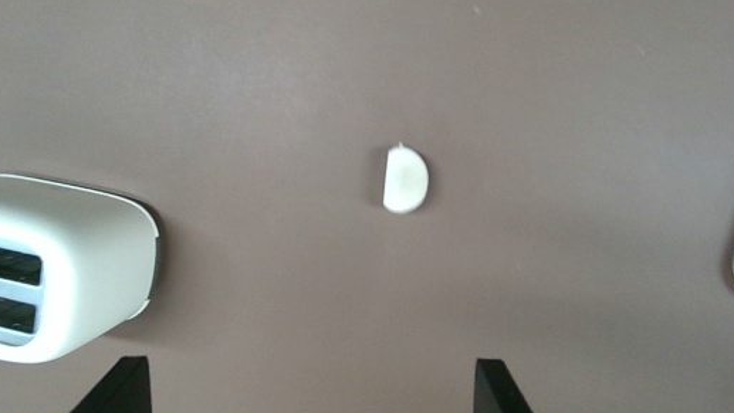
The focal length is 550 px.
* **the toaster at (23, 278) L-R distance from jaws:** Left by 26.3 centimeters.
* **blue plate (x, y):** No blue plate in view.
